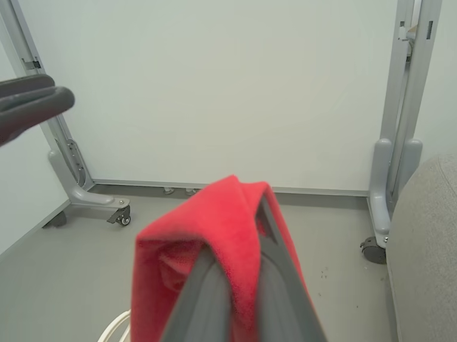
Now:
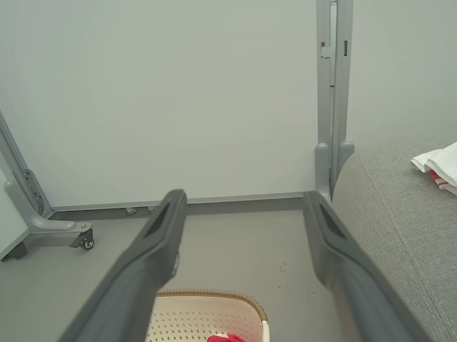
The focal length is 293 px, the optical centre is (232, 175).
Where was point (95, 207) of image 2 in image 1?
[133, 184]
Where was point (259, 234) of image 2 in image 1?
[300, 231]
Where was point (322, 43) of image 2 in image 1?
[401, 23]
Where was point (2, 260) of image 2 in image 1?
[43, 227]
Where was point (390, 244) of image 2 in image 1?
out of view
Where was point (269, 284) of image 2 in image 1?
[308, 289]
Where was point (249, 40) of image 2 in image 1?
[314, 15]
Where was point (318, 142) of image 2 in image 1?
[380, 137]
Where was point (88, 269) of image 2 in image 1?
[123, 246]
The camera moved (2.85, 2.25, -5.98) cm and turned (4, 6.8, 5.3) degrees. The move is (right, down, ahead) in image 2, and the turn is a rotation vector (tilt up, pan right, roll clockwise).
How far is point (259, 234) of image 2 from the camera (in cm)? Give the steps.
In image 1: (300, 231)
Lens distortion: small
Corrected for the turn = (300, 231) rotated by (-4, -6.8, -5.3) degrees = (271, 246)
Shift in x = 271 - 259 = 12 px
Pixels from centre = 271 - 232 = 39 px
Depth = (focal length * move right - pixels from centre * move ahead) / shift = (293 * 2.85 - 39 * (-5.98)) / 12 = (835.05 - (-233.22)) / 12 = 1068.27 / 12 = 89.0 cm
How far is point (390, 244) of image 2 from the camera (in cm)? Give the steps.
In image 1: out of view, so can't triangulate
Estimated depth: about 34.6 cm
